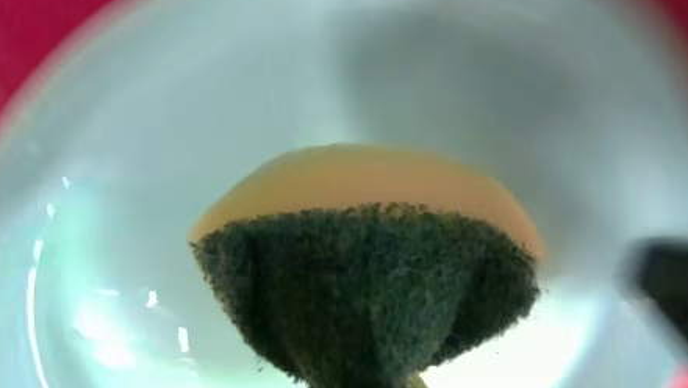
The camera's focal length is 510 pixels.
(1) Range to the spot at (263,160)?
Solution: About 0.126m
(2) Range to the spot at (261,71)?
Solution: About 0.119m
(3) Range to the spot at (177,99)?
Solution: About 0.118m
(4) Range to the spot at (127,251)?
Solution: About 0.127m
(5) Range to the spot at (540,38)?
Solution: About 0.130m
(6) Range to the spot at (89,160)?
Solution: About 0.119m
